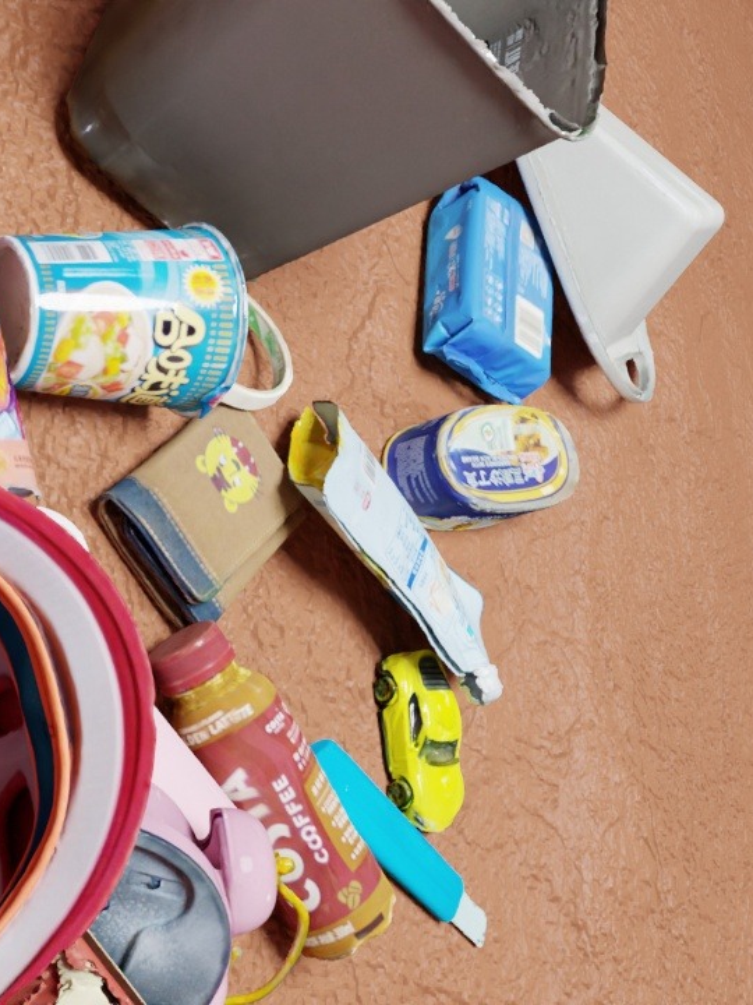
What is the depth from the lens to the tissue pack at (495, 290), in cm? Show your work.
Edge pixels: (494, 184), (485, 393)
Physical size across the line of sight: about 14.2 cm
Size in pixels = sqrt((494 - 485)^2 + (393 - 184)^2) = 209 px
Focal length: about 1280 px
Depth = focal length * physical size / size in pixels = 1280 * 14.2 / 209 = 87.0 cm
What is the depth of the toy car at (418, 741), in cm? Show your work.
Edge pixels: (411, 651), (437, 833)
Physical size across the line of sight: about 10.6 cm
Size in pixels = sqrt((437 - 411)^2 + (833 - 651)^2) = 184 px
Depth = focal length * physical size / size in pixels = 1280 * 10.6 / 184 = 73.7 cm
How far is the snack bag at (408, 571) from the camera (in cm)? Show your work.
Edge pixels: (296, 420), (502, 692)
Physical size across the line of sight: about 19.7 cm
Size in pixels = sqrt((502 - 296)^2 + (692 - 420)^2) = 341 px
Depth = focal length * physical size / size in pixels = 1280 * 19.7 / 341 = 73.9 cm
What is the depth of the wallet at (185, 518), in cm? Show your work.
Edge pixels: (130, 571), (283, 463)
Physical size across the line of sight: about 9.8 cm
Size in pixels = sqrt((283 - 130)^2 + (571 - 463)^2) = 187 px
Depth = focal length * physical size / size in pixels = 1280 * 9.8 / 187 = 67.1 cm
